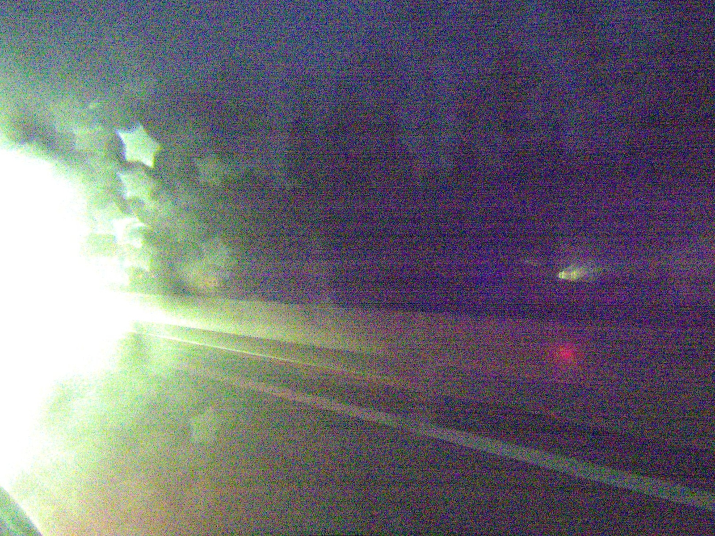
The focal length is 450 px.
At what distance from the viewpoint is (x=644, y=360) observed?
4.12 m

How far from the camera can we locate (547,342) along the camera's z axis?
468 centimetres

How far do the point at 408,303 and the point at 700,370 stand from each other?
134 inches

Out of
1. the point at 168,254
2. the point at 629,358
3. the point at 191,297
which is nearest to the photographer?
the point at 629,358

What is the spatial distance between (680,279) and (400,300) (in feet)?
11.2

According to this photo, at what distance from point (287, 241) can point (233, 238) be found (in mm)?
14651

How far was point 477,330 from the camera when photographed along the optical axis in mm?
5106

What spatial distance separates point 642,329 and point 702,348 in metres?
0.44

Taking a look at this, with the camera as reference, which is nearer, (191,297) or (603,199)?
(191,297)

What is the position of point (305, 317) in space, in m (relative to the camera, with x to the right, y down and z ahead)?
(-0.81, 0.75, 6.89)

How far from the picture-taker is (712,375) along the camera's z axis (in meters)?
3.83

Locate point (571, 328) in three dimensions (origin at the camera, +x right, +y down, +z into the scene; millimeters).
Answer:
(2136, 584, 4537)

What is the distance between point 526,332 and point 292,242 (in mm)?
48556

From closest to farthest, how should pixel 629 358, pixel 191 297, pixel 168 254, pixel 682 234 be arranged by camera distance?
1. pixel 629 358
2. pixel 191 297
3. pixel 682 234
4. pixel 168 254

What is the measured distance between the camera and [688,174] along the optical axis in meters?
27.4

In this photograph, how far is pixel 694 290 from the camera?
4.98m

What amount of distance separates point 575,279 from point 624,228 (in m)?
28.7

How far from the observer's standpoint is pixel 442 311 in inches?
246

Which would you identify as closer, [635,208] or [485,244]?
[635,208]

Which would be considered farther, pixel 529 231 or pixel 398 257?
pixel 529 231

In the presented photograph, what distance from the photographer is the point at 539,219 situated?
32738 mm

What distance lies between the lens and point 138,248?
224 feet

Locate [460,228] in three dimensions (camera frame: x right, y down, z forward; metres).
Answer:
(9.00, -3.42, 39.57)
